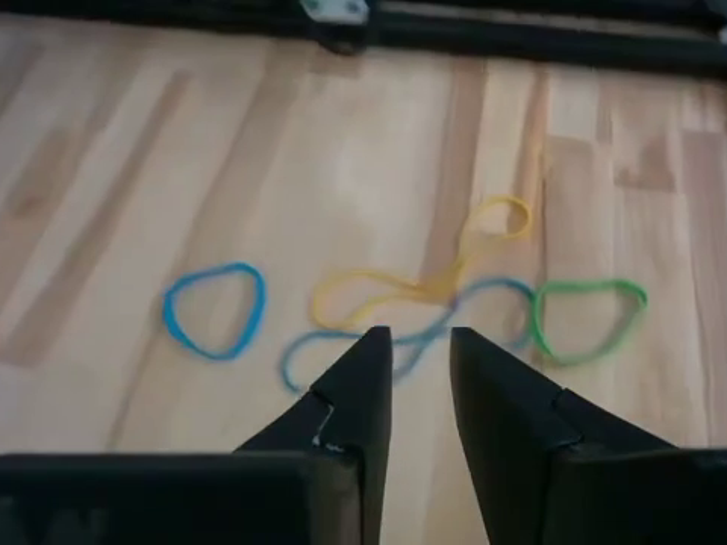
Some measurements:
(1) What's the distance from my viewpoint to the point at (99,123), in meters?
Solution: Roughly 0.363m
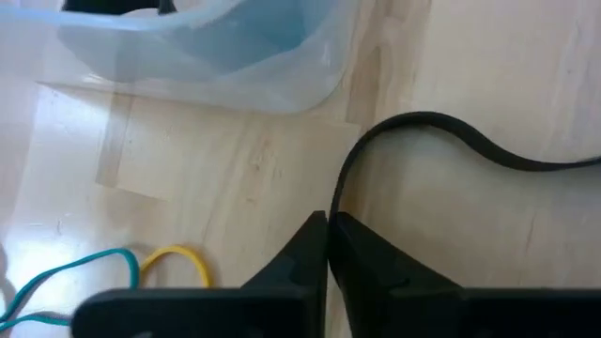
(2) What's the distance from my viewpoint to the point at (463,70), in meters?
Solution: Roughly 0.108m
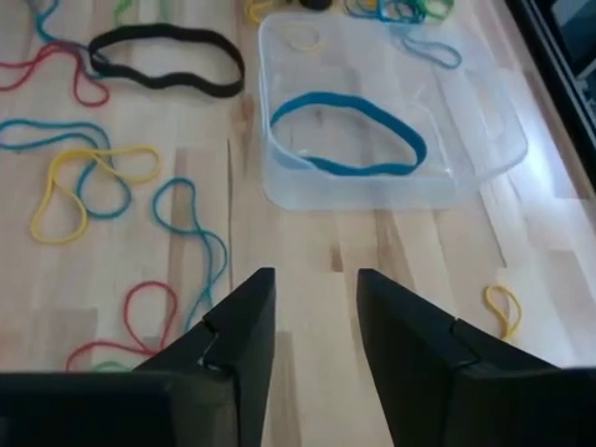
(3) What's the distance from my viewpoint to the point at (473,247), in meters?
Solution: Roughly 0.349m
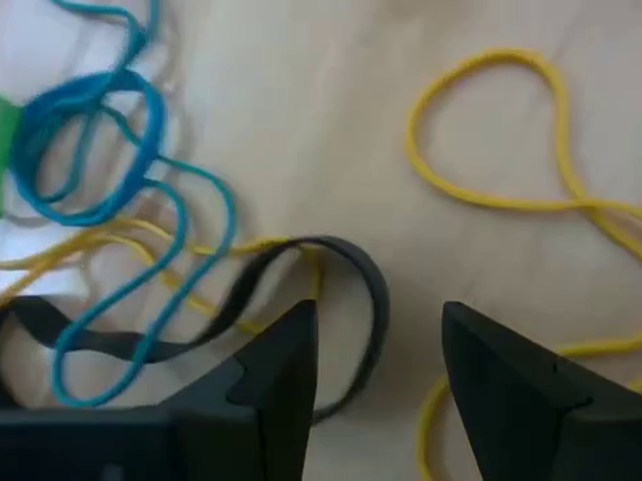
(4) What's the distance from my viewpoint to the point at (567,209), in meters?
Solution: Roughly 0.103m
